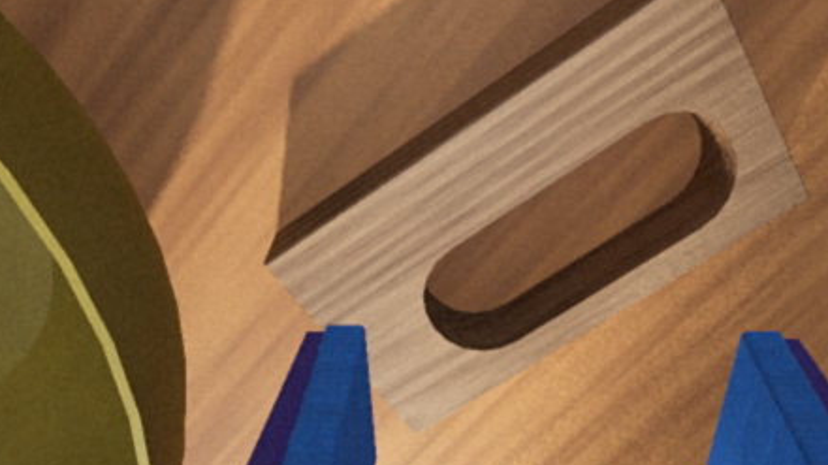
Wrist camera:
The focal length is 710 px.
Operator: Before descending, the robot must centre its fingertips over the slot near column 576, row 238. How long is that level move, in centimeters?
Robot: 1.7
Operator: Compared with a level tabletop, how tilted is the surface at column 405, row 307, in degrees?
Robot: 0
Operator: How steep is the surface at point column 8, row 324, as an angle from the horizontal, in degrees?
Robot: 0
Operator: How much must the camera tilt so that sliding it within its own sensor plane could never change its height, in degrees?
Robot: 21
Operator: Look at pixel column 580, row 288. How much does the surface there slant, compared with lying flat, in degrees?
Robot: 89
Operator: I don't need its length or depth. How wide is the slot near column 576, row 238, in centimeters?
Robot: 2.7
